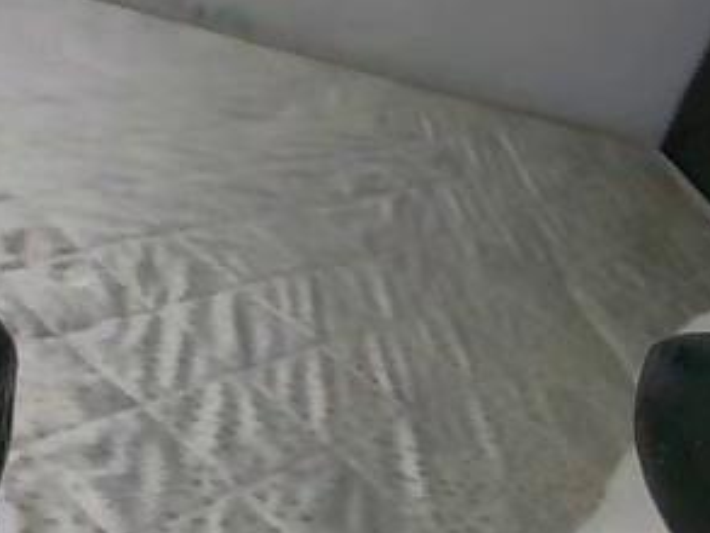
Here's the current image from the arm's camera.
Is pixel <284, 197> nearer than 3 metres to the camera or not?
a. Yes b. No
a.
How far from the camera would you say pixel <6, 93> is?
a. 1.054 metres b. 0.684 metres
a.
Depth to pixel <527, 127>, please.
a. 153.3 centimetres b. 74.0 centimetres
a.
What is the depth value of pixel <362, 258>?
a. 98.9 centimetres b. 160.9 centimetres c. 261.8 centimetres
a.
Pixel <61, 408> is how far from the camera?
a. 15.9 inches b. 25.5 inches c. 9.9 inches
b.
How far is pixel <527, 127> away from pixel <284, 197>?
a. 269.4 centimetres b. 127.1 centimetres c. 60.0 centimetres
c.
